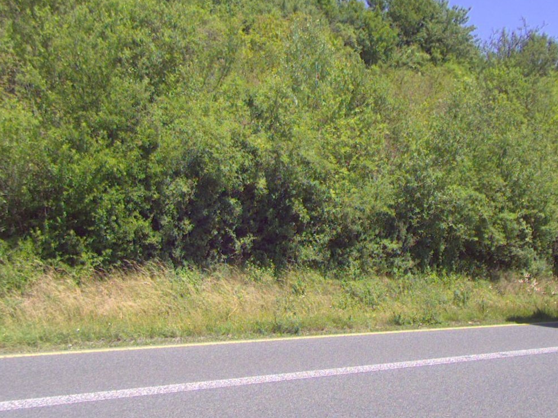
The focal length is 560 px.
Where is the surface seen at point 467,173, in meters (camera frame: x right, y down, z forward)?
(6.01, -1.06, 18.57)

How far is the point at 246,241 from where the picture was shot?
14.2m

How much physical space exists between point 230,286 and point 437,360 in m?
6.08

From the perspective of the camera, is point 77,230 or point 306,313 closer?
point 306,313

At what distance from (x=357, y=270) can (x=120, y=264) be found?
23.3 ft

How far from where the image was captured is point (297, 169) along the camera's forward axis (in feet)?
50.5

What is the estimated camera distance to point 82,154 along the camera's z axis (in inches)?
439

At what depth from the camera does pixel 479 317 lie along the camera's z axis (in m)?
14.1

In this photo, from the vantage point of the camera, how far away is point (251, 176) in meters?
13.9

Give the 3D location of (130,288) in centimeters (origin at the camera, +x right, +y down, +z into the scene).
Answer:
(-321, 164, 1167)

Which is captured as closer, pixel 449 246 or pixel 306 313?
pixel 306 313

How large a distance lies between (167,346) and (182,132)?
20.8 feet

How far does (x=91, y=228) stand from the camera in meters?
11.8

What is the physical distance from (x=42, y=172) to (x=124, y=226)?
2.06 m

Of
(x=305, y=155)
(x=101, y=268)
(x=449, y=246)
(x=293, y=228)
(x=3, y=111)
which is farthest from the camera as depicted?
(x=449, y=246)

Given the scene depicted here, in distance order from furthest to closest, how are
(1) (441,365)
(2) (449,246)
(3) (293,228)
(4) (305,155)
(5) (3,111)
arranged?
(2) (449,246)
(3) (293,228)
(4) (305,155)
(5) (3,111)
(1) (441,365)

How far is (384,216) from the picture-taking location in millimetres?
17469

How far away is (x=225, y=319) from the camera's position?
10772 millimetres

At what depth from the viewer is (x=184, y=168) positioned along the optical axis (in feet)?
43.6

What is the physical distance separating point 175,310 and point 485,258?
1378 centimetres

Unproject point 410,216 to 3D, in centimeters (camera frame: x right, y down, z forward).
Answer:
(397, 25, 1735)

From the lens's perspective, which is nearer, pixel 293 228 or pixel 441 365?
pixel 441 365

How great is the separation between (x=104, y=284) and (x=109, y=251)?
978 millimetres
